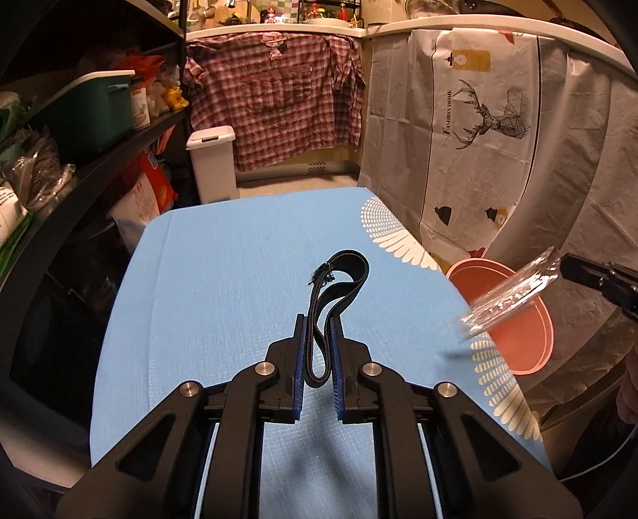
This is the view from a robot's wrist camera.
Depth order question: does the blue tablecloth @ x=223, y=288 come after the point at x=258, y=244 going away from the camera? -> No
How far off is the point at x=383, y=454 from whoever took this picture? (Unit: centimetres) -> 4.6 cm, roughly.
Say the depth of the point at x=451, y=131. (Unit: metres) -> Somewhere near 0.508 m.
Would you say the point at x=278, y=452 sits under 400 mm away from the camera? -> Yes
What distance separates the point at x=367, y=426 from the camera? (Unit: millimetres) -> Estimated at 178 mm.
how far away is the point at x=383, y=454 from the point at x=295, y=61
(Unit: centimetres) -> 122.1 cm or so.
